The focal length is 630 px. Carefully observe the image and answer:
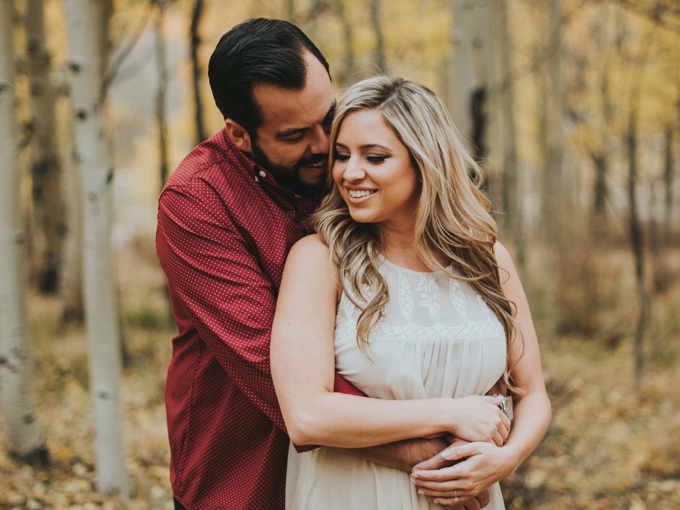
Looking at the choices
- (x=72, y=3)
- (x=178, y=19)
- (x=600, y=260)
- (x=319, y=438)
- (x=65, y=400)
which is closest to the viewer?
(x=319, y=438)

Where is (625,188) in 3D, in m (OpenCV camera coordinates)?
(3.84, -0.89, 8.23)

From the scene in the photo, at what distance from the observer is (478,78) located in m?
4.33

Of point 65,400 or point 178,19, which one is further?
point 178,19

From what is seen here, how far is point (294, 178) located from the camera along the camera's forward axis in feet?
6.63

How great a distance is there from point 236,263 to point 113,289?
2.78 m

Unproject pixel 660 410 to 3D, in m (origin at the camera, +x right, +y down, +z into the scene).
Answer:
(3.20, 1.55, 6.22)

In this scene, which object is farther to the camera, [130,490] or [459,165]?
[130,490]

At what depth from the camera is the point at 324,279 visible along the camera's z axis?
177 centimetres

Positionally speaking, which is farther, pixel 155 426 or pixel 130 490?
pixel 155 426

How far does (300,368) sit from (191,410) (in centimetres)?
54

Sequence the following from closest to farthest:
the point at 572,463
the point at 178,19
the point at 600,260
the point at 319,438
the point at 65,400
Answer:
the point at 319,438 → the point at 572,463 → the point at 65,400 → the point at 600,260 → the point at 178,19

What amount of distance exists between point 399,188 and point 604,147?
391 inches

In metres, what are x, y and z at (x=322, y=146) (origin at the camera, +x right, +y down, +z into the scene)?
(-0.05, -0.35, 1.98)

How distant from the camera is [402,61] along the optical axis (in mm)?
2332

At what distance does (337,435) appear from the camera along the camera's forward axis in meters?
1.61

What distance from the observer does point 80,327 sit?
834 centimetres

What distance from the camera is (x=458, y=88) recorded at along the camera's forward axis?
4254mm

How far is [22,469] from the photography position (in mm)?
4486

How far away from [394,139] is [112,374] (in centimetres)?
306

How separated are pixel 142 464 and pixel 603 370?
541 centimetres

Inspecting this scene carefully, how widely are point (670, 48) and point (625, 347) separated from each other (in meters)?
4.97

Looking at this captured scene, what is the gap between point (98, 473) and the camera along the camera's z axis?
174 inches
